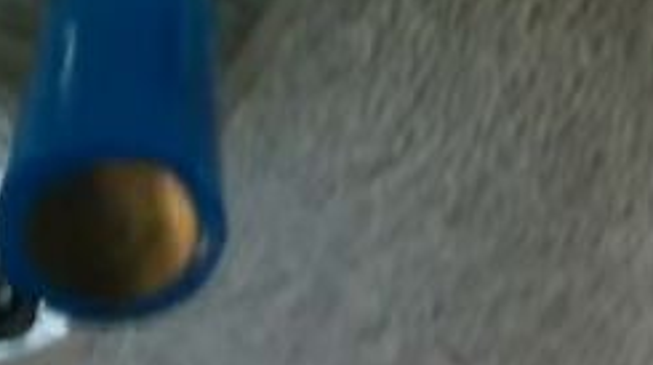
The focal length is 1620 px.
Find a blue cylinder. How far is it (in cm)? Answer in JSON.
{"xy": [110, 214], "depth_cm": 12.7}
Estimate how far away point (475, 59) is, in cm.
25.4
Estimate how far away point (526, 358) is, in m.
0.267
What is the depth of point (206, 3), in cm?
16.5
